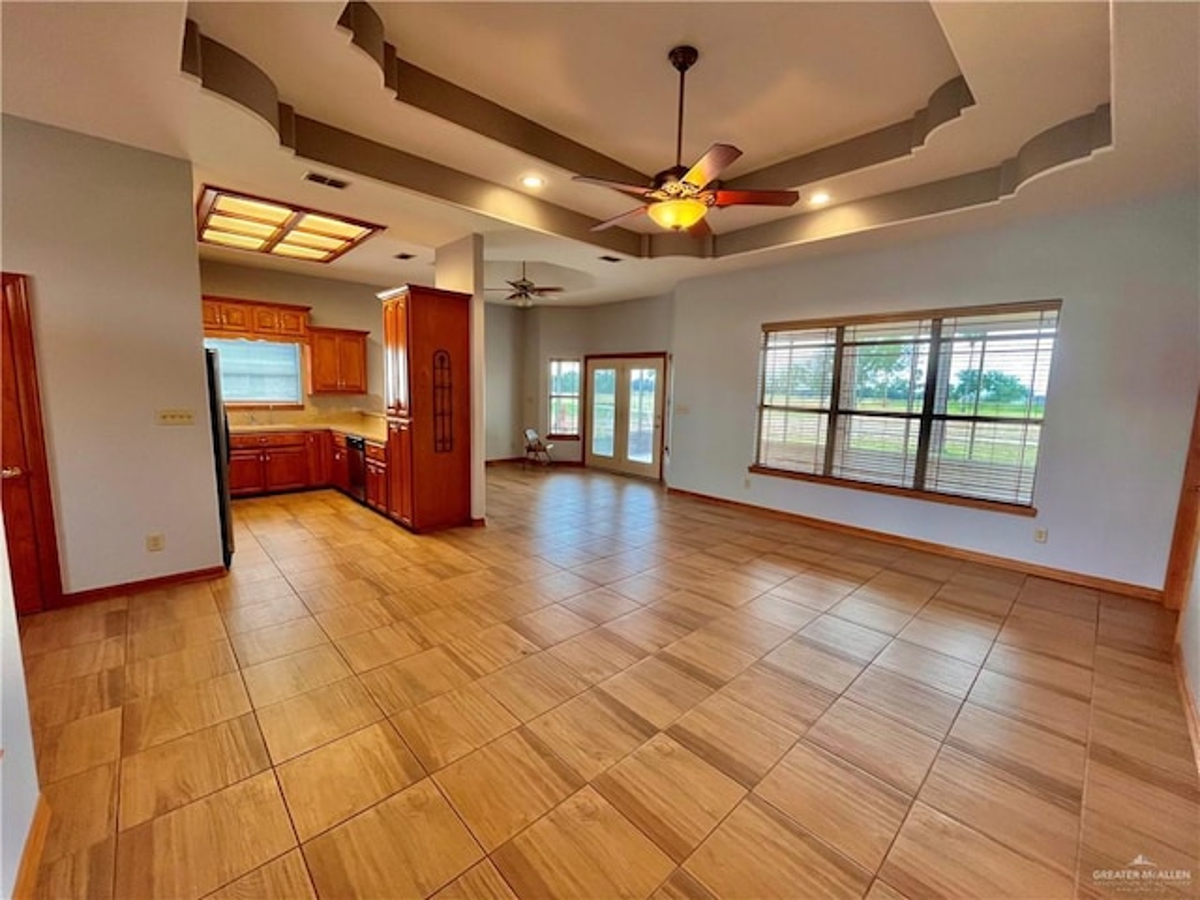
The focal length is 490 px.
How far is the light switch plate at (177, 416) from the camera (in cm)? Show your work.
Edges: (156, 417), (194, 417)
Physical size: about 26.4 cm
Size in the image = 194 - 156 = 38 px
Distance from the camera = focal length * physical size / size in the image = 490 * 26.4 / 38 = 340.4 cm
